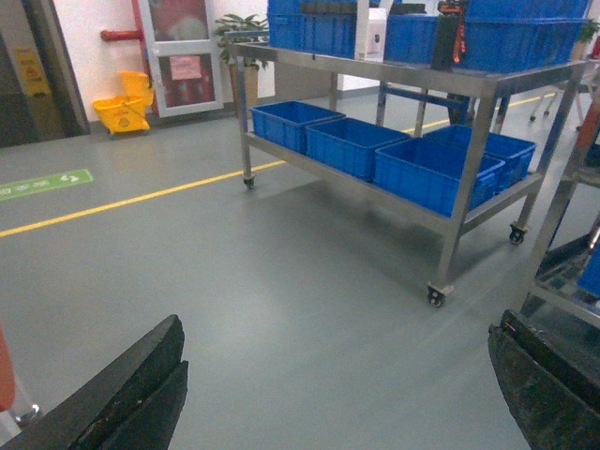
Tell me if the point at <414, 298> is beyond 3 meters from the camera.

No.

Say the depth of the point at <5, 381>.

0.69 meters.

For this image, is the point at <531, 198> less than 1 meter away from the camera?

No.

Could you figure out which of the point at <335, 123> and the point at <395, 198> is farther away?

The point at <335, 123> is further.

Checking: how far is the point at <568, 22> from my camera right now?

Maybe 1.35 meters.

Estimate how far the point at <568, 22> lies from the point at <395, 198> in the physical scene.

It comes to 0.86 meters.

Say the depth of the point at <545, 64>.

The camera is 1.42 meters from the point at <545, 64>.

